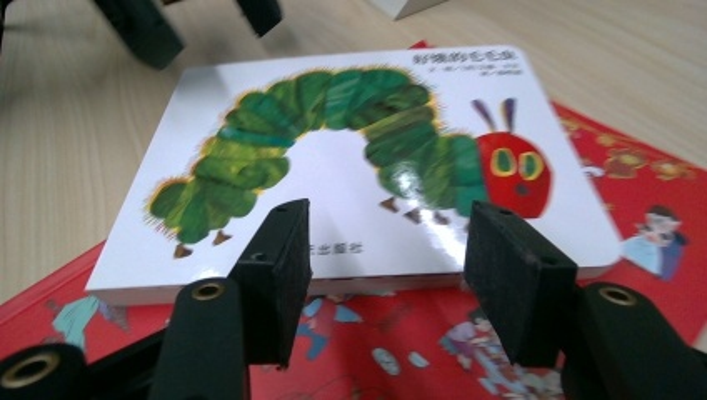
For this image, is the camera closer to the point at (x=139, y=265) or not, when compared with the point at (x=194, y=125)? Answer yes or no. yes
Find the distance between the point at (x=24, y=339) and the caterpillar book at (x=350, y=167). In mm, please. 135
Distance between the point at (x=491, y=22) and the point at (x=194, y=125) please
In mm, please. 196
